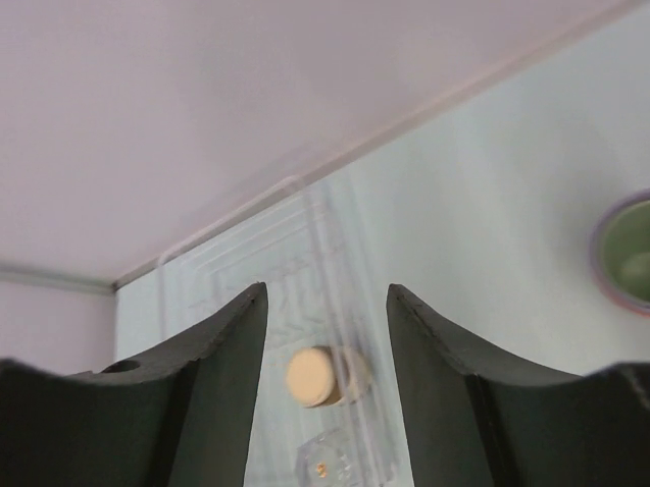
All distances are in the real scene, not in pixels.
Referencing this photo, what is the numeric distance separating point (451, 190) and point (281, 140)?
257 millimetres

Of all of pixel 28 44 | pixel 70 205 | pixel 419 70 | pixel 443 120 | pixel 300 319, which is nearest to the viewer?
pixel 28 44

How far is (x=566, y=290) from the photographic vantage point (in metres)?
0.412

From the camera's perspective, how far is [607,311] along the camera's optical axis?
38.7 centimetres

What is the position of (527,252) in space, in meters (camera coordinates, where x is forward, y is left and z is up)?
(0.444, -0.228, -0.010)

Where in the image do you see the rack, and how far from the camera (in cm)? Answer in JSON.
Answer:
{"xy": [305, 228], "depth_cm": 64.4}

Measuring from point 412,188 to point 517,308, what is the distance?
8.16 inches

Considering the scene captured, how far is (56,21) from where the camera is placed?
38.7cm

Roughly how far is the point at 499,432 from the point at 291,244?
0.604m

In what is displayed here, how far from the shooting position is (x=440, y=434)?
7.9cm

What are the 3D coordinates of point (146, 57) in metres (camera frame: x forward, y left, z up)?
(0.436, 0.195, 0.204)

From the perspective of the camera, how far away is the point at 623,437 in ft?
0.113

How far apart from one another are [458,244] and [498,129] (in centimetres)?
15.4

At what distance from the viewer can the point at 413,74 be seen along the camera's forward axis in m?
0.513

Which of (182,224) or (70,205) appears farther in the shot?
(182,224)

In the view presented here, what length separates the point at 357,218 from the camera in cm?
59.2

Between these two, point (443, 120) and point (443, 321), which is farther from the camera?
point (443, 120)

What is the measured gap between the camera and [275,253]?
2.196ft
